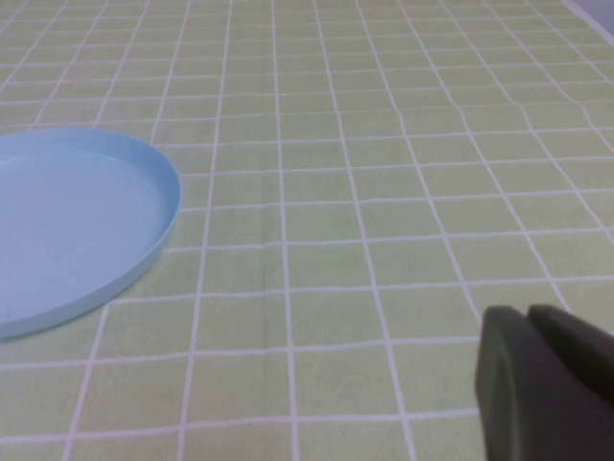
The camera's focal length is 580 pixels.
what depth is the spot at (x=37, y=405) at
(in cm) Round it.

26 centimeters

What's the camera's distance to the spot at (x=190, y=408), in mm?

259 millimeters

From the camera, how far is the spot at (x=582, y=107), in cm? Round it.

47 centimeters

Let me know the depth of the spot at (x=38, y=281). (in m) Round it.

0.32 meters

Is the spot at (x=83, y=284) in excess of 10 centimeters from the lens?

Yes

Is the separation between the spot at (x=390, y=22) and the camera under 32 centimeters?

No

